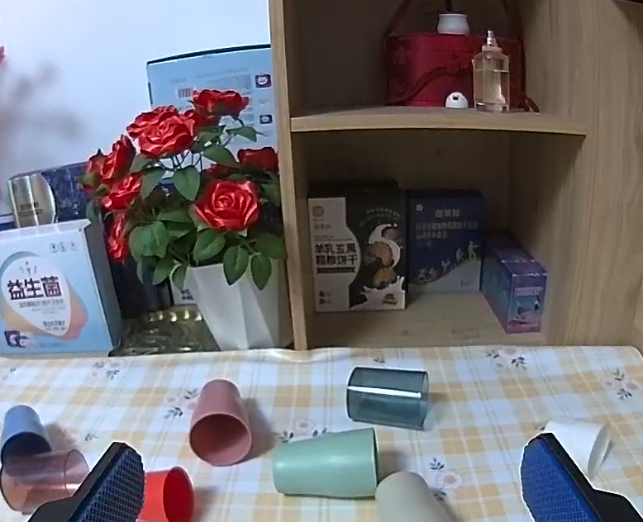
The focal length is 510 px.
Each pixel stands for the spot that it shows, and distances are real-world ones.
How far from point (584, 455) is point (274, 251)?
456 mm

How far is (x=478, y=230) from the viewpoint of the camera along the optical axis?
98.4 cm

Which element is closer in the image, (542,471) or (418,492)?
(542,471)

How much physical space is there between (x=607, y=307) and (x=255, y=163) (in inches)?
23.34

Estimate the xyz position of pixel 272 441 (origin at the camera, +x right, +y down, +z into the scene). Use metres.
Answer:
(-0.060, 0.218, 0.591)

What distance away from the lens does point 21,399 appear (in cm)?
68.6

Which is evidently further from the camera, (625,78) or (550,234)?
(550,234)

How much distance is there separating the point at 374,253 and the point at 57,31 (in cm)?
84.7

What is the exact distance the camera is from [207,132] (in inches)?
26.41

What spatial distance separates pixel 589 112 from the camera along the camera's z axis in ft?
2.052

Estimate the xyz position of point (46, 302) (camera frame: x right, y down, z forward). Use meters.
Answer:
(-0.507, 0.066, 0.845)

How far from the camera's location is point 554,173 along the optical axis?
75.9cm

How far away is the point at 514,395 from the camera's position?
646 mm

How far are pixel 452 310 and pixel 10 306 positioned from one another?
851mm

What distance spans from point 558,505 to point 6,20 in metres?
1.309

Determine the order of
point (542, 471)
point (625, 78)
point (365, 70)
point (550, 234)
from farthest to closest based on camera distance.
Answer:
point (365, 70)
point (550, 234)
point (625, 78)
point (542, 471)

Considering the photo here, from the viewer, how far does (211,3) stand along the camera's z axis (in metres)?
0.928

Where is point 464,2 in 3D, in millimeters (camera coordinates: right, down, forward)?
(264, -493, 848)

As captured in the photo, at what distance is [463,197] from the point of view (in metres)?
0.963

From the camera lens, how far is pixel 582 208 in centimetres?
68.0

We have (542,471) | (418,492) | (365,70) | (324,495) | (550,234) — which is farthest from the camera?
(365,70)

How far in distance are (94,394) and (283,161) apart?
0.438 m

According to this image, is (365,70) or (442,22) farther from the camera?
(365,70)
